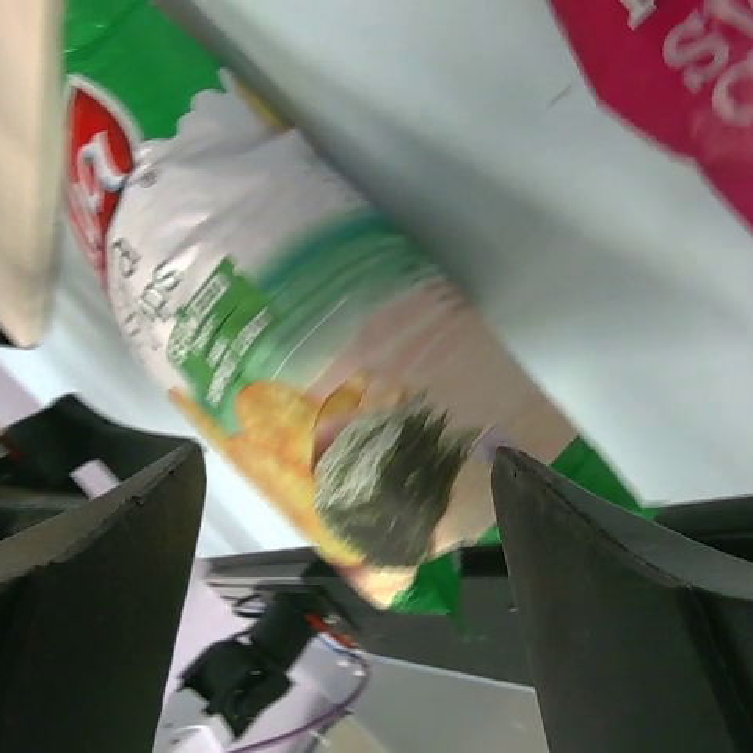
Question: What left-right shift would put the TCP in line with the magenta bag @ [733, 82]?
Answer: Right: 3.0in

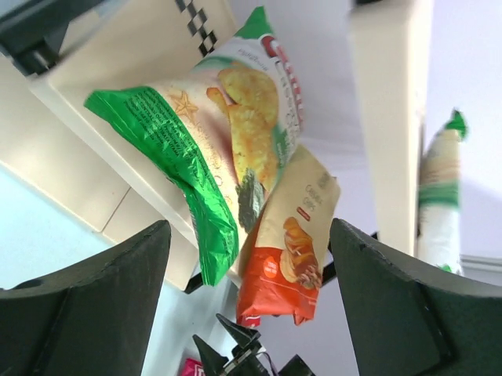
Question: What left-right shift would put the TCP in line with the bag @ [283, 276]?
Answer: Right: 1.7in

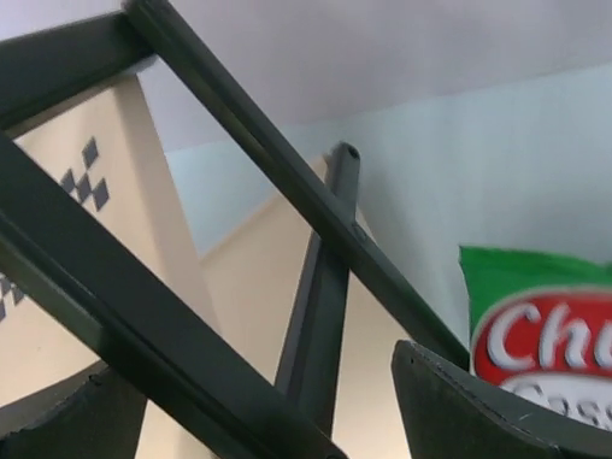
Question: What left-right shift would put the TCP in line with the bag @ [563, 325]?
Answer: Right: 5.7in

